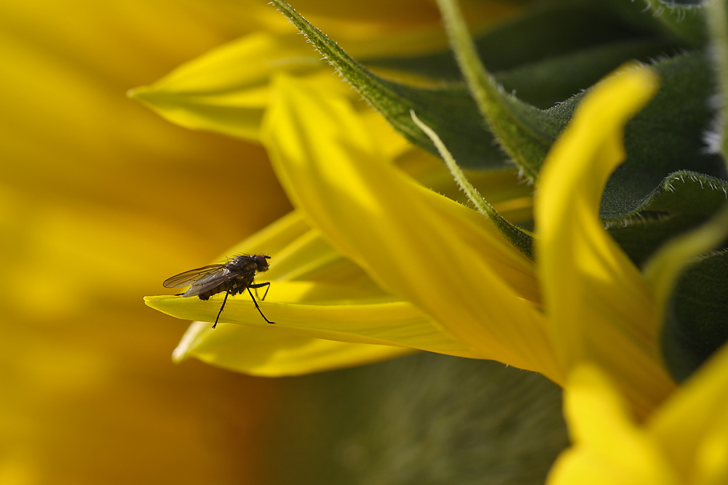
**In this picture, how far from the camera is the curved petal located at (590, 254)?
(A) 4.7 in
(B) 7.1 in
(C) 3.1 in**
C

